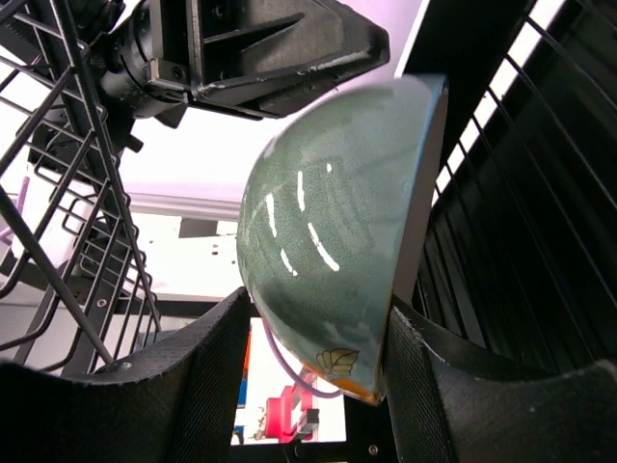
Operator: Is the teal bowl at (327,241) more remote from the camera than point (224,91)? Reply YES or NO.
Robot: NO
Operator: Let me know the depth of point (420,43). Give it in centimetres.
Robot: About 18.5 cm from the camera.
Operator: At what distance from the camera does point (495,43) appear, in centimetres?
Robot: Point (495,43) sits about 18.5 cm away.
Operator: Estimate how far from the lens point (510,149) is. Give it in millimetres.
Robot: Approximately 211 mm.
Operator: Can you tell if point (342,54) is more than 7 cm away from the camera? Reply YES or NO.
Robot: YES
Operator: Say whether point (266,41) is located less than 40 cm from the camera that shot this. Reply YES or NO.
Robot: YES
